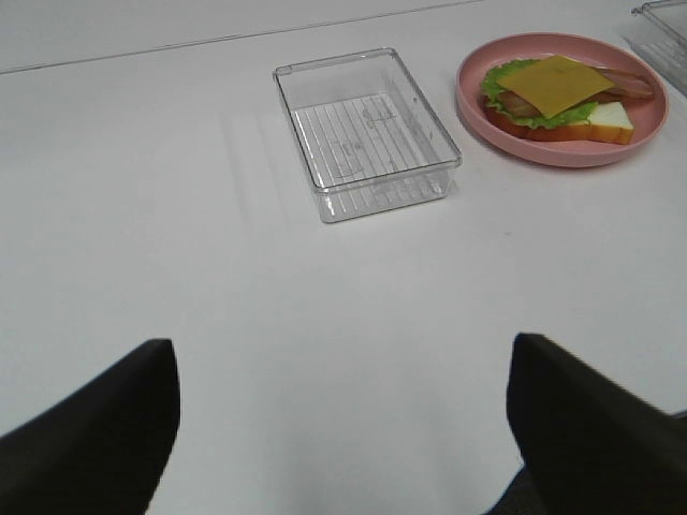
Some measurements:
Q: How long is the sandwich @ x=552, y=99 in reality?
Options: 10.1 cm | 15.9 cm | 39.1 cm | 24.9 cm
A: 15.9 cm
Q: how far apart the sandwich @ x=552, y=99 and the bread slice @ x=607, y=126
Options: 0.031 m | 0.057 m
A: 0.057 m
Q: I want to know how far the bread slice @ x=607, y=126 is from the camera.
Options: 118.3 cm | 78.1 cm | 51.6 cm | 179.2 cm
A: 51.6 cm
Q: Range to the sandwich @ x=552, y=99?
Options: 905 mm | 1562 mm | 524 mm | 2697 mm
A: 524 mm
